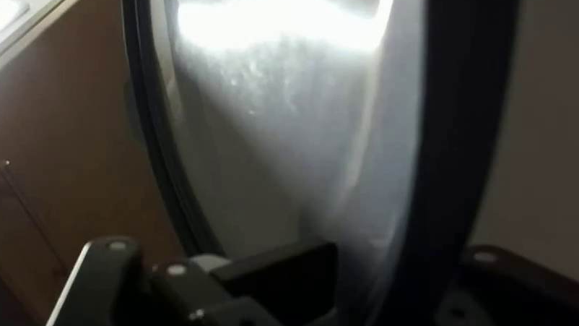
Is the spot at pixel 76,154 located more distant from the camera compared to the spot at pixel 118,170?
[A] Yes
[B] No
B
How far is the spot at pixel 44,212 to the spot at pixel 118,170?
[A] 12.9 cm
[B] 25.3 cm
A
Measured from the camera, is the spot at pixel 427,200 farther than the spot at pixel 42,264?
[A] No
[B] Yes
A
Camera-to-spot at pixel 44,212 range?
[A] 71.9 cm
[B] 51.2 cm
B
